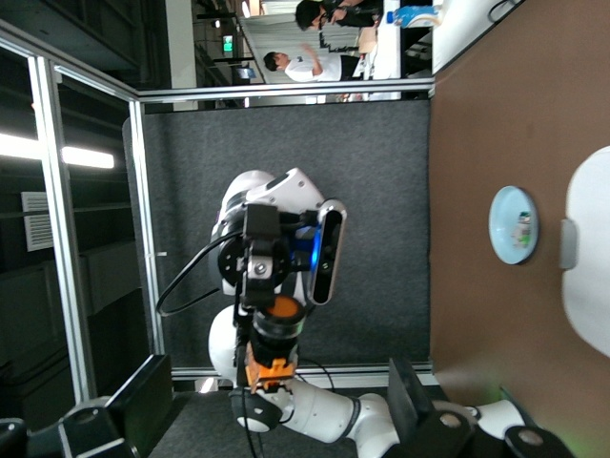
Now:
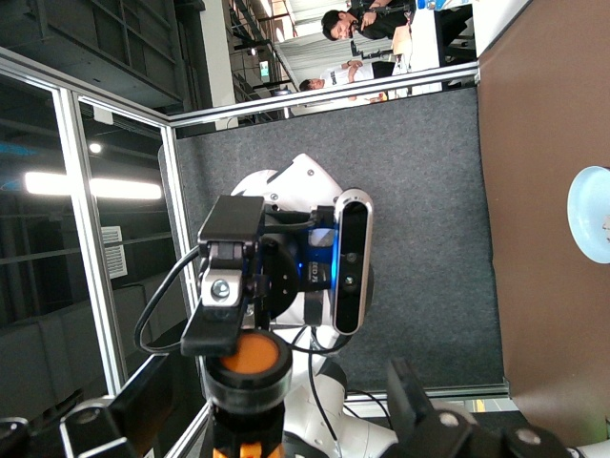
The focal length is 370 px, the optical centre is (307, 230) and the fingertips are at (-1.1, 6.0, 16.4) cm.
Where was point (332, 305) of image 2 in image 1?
[309, 283]
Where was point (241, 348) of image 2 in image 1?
[276, 303]
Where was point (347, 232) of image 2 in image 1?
[327, 231]
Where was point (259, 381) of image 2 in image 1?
[287, 321]
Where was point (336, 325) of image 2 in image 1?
[313, 297]
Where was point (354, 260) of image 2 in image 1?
[329, 251]
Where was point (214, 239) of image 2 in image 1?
[255, 236]
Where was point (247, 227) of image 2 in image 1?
[273, 229]
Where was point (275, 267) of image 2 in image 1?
[277, 251]
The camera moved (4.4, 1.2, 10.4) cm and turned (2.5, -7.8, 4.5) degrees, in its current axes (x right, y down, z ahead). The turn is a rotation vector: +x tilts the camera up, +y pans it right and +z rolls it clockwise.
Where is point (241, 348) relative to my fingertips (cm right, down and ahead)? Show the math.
Same point in image 1: (276, 303)
Lens distortion: small
With the camera's turn undone = (276, 303) rotated by (-2.5, 7.8, -4.5) degrees = (333, 320)
Disparity in x = 333 − 241 = 92 px
Pixels from centre = 333 − 307 = 26 px
Depth = (focal length × move right − pixels from centre × move ahead) ÷ disparity = (370 × 4.4 − 26 × 10.4) ÷ 92 = (1628 − 270.4) ÷ 92 = 1357.6 ÷ 92 = 14.8 cm
Right of the camera = (x − centre x) × depth ÷ focal length = (241 − 307) × 14.8 ÷ 370 = -2.6 cm
Down from the camera = (y − centre y) × depth ÷ focal length = (348 − 230) × 14.8 ÷ 370 = 4.7 cm
Offset = (right, down, depth) − fingertips = (-2.6, 4.7, 14.8) − (-1.1, 6.0, 16.4) = (-1.5, -1.3, -1.6) cm
Between the fingers? maybe
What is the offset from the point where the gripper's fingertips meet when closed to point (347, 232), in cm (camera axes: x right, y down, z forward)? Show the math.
Same point in image 1: (327, 231)
Lens distortion: small
With the camera's turn undone = (327, 231) rotated by (-2.5, 7.8, -4.5) degrees = (379, 244)
Disparity in x = 379 − 347 = 32 px
Pixels from centre = 379 − 307 = 72 px
Depth = (focal length × move right − pixels from centre × move ahead) ÷ disparity = (370 × 4.4 − 72 × 10.4) ÷ 32 = (1628 − 748.8) ÷ 32 = 879.2 ÷ 32 = 27.5 cm
Right of the camera = (x − centre x) × depth ÷ focal length = (347 − 307) × 27.5 ÷ 370 = 3.0 cm
Down from the camera = (y − centre y) × depth ÷ focal length = (232 − 230) × 27.5 ÷ 370 = 0.1 cm
Offset = (right, down, depth) − fingertips = (3.0, 0.1, 27.5) − (-1.1, 6.0, 16.4) = (4.1, -5.9, 11.1) cm
Between the fingers? no
